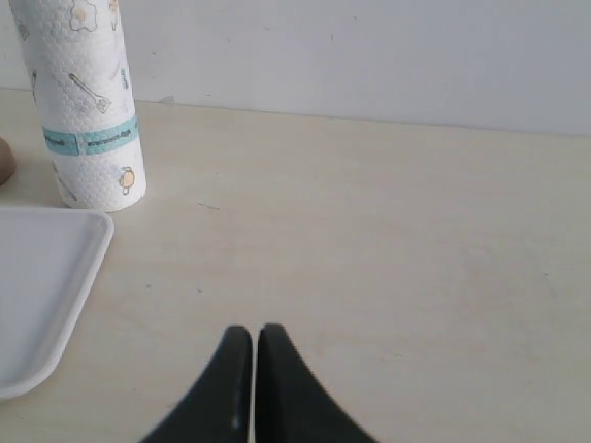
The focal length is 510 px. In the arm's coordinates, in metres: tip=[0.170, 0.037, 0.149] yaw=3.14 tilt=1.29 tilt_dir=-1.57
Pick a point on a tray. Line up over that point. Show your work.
Tray: pixel (3, 299)
Going straight down, the gripper lands: below the image
Gap right in the image ≈ -0.184 m
Gap up in the image ≈ 0.191 m
Image right, in the arm's axes = (cos(yaw), sin(yaw)) = (cos(3.14), sin(3.14)) = (-1.000, 0.002)
Image up, in the arm's axes = (-sin(yaw), cos(yaw)) = (-0.002, -1.000)
Move = gap right × image right + gap up × image up = -0.184 × (-1.000, 0.002) + 0.191 × (-0.002, -1.000) = (0.184, -0.191) m
New position = tip + move = (0.170, 0.037) + (0.184, -0.191) = (0.354, -0.154) m
Length of the move = √(0.184² + (-0.191)²) = 0.265 m
Lined up to begin with (within 0.02 m)? 0.265 ≥ 0.02, so no
